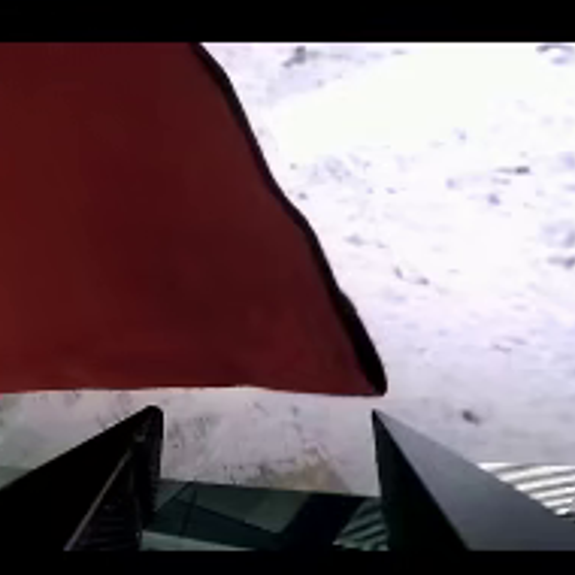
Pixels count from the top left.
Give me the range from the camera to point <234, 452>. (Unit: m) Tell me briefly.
It's 0.285 m away.

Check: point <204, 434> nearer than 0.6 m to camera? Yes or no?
yes

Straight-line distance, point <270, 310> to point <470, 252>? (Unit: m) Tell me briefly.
I'd say 0.072 m.

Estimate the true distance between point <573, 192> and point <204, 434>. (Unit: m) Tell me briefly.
About 0.183 m.

